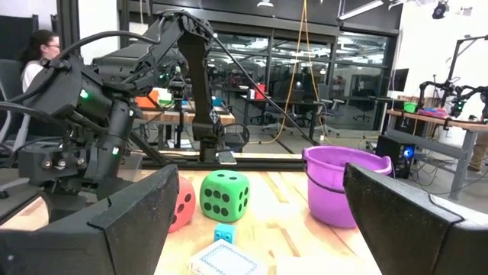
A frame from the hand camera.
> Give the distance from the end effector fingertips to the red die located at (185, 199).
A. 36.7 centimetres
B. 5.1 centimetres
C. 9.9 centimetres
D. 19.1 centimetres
A.
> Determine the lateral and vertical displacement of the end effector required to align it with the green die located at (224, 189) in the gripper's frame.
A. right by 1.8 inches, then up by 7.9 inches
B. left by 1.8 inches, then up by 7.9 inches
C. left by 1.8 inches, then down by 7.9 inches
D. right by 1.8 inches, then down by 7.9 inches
C.
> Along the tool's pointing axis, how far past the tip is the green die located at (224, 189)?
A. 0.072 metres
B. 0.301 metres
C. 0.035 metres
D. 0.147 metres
B.
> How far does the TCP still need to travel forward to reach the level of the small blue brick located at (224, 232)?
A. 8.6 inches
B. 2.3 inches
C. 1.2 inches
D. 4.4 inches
A.
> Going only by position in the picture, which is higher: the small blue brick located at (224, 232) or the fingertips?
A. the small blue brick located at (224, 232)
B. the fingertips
B.
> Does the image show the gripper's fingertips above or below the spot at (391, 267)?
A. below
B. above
B.
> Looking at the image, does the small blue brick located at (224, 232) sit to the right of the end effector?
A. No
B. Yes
A.
